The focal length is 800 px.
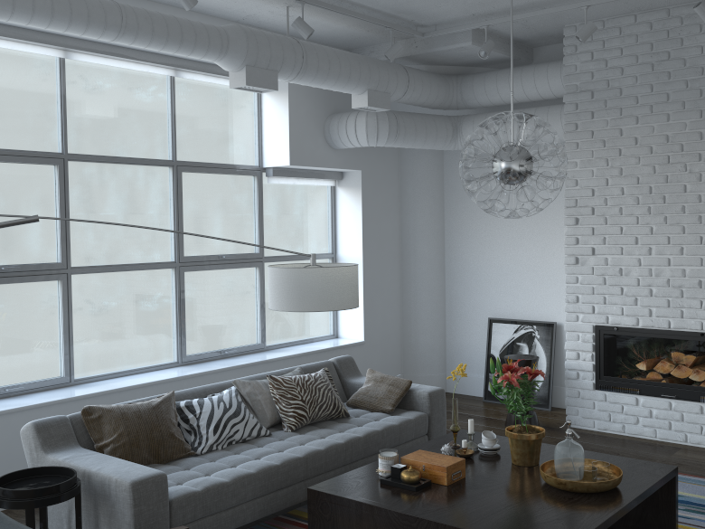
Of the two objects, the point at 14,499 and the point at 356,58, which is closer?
the point at 14,499

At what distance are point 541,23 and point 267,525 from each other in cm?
429

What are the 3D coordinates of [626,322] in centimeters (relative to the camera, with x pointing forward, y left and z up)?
(611, -210, -44)

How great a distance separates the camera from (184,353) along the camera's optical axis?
6.23 metres

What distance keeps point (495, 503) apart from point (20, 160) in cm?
365

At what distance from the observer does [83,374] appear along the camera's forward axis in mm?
21016

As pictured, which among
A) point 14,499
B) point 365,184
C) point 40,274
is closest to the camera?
point 14,499

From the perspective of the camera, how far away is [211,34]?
505cm

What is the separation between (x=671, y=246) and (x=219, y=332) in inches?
862

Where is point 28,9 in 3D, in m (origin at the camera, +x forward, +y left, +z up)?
(4.15, 1.67, 1.31)

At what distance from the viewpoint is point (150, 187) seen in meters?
24.6

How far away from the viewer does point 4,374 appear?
65.8 ft

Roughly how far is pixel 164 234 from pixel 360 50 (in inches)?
729

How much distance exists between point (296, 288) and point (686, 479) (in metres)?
3.04

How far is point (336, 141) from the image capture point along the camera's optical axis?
6895mm

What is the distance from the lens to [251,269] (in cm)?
2781

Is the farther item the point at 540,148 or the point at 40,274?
the point at 40,274

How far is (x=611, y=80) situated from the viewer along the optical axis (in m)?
6.09

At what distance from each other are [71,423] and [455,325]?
4332 millimetres

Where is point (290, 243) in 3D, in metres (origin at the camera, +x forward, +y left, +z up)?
(29.26, 2.25, 0.76)

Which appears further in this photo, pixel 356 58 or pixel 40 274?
pixel 356 58

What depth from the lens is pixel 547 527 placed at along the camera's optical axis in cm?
328

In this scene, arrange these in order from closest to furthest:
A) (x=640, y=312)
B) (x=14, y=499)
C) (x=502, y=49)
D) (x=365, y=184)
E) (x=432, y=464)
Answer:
(x=14, y=499), (x=432, y=464), (x=640, y=312), (x=502, y=49), (x=365, y=184)
